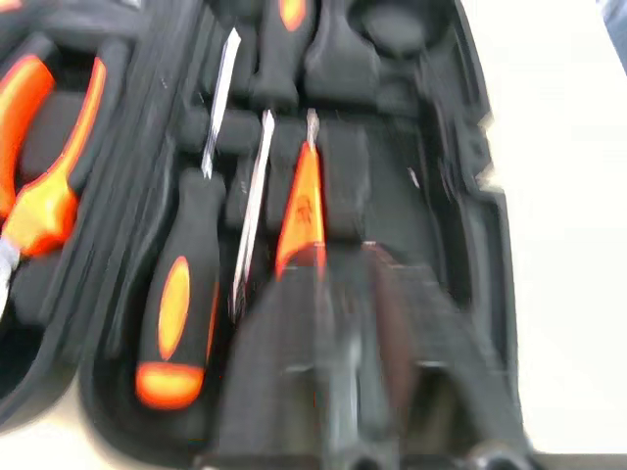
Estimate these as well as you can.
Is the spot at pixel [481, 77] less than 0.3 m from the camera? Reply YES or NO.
YES.
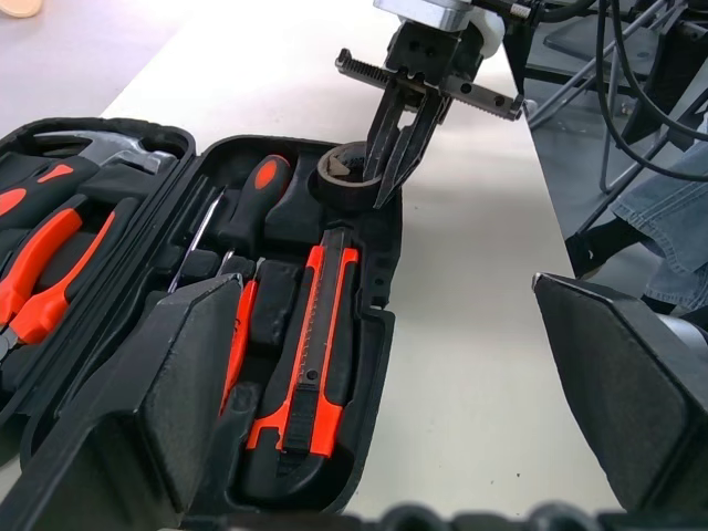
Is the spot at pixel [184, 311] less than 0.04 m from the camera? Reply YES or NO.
NO.
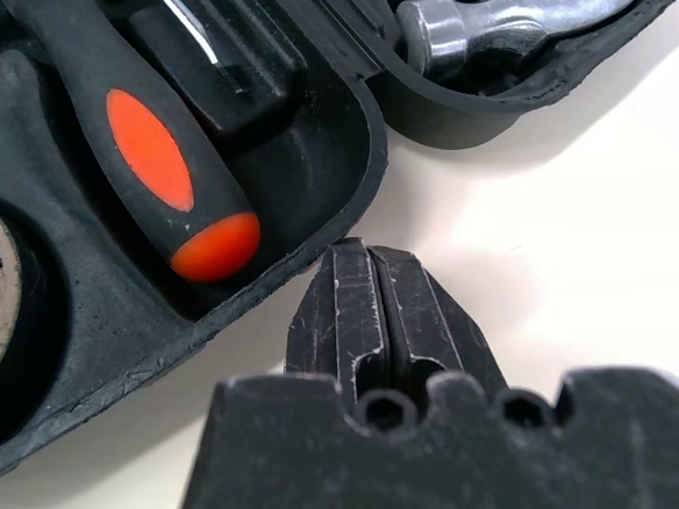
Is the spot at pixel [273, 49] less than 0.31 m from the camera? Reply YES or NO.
YES.
